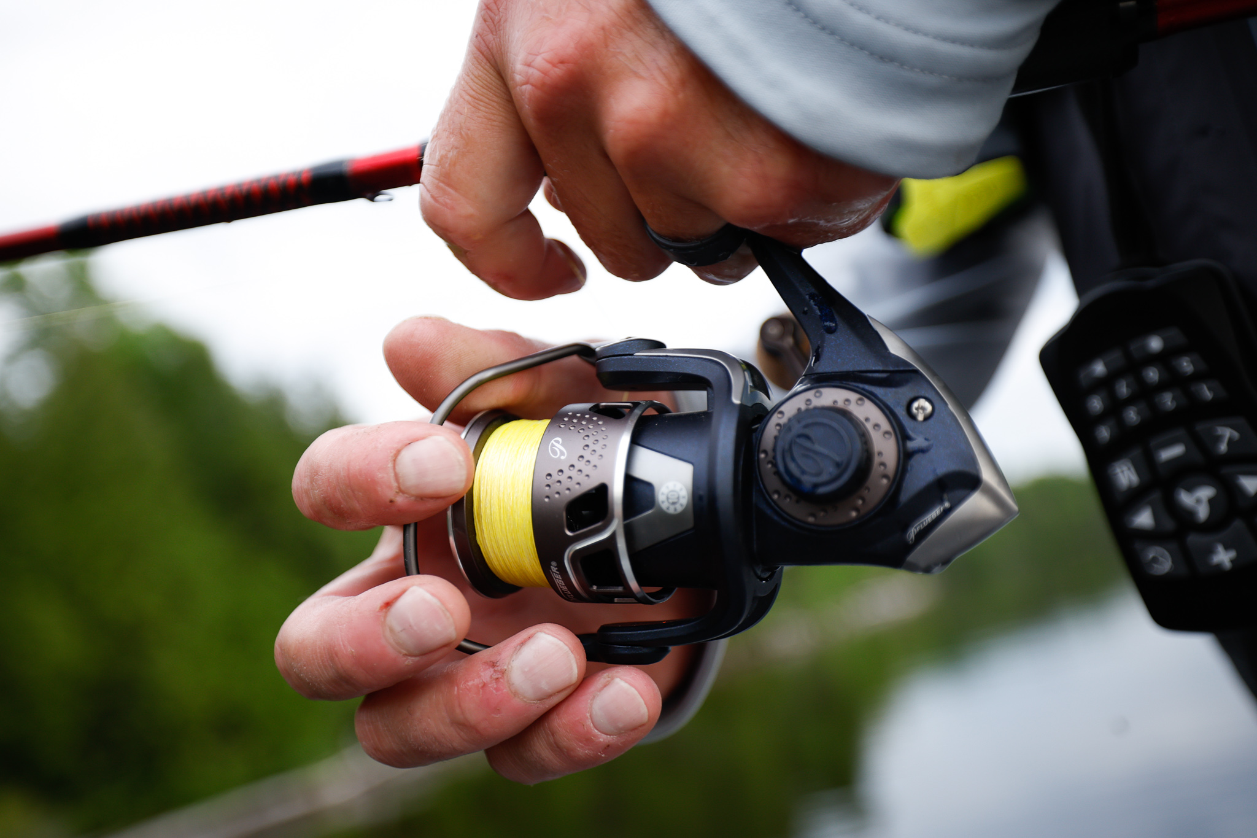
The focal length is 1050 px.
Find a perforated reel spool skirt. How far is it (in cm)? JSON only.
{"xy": [566, 504], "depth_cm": 22.4}
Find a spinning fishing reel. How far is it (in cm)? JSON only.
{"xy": [720, 474], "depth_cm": 20.9}
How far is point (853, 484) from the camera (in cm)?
20.0
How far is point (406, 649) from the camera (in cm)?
21.5
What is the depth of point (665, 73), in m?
0.188
